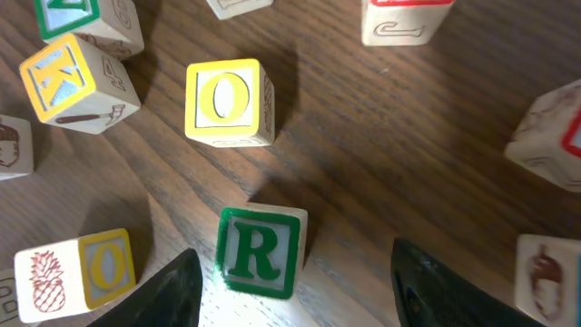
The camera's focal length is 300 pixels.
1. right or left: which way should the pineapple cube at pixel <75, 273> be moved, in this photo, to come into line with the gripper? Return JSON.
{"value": "right"}
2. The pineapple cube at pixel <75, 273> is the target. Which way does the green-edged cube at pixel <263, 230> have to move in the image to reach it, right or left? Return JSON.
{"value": "left"}
